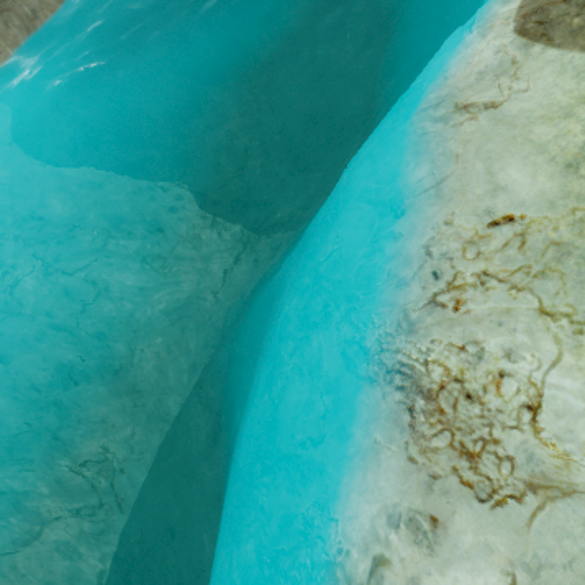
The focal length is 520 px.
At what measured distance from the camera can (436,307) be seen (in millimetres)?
5324

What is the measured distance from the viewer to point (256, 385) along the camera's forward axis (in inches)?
305

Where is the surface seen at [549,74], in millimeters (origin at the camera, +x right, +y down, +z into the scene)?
(2830, -2413, 5539)

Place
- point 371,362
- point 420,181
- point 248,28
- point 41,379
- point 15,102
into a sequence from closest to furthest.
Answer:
point 371,362 < point 420,181 < point 41,379 < point 15,102 < point 248,28

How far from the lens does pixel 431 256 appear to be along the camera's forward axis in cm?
557

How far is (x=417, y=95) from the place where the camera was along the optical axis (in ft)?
22.4

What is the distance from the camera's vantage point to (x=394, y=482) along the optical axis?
497 centimetres

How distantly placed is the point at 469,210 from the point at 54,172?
36.2ft

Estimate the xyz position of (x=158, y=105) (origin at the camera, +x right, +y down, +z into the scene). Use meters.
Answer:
(-3.82, -5.34, 14.11)

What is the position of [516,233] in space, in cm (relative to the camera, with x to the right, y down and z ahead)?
(216, -60, 511)

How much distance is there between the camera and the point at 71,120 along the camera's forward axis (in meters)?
13.3

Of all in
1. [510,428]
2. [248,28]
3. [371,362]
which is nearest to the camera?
[510,428]

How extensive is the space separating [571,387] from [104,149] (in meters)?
12.3

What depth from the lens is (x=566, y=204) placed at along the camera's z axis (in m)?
4.97

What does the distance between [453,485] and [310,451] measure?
5.44 feet

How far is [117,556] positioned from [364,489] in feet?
33.0

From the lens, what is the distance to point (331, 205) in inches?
304

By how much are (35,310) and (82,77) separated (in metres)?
6.36

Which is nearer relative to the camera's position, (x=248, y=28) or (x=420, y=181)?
(x=420, y=181)

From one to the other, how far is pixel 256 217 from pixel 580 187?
947 centimetres

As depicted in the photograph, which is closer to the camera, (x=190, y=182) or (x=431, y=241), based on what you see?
(x=431, y=241)

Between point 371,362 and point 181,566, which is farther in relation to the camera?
point 181,566

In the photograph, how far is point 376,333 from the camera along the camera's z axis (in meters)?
5.72
